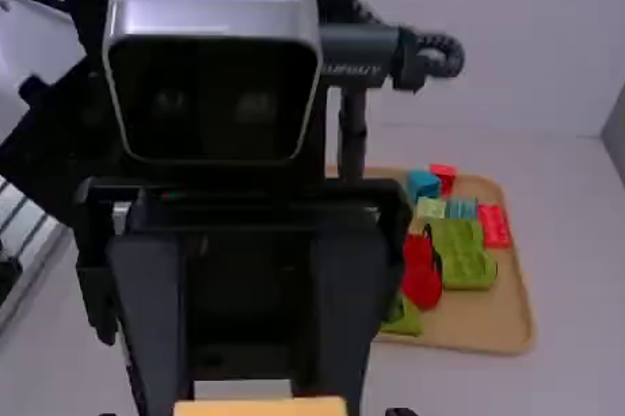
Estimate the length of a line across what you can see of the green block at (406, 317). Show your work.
Physical span ≈ 3.4 cm
Edges: (398, 333), (414, 303)
Span in the image = √((414 − 398)² + (333 − 303)²) = 34 px
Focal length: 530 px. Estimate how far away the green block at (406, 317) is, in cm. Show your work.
Depth = focal length × physical span ÷ span in the image = 530 × 3.4 ÷ 34 = 53.0 cm
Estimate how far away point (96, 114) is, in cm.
24.2
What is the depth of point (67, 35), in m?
0.250
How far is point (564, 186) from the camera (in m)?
0.674
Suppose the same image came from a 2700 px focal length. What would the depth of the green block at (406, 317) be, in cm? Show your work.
Depth = focal length × physical span ÷ span in the image = 2700 × 3.4 ÷ 34 = 270.0 cm
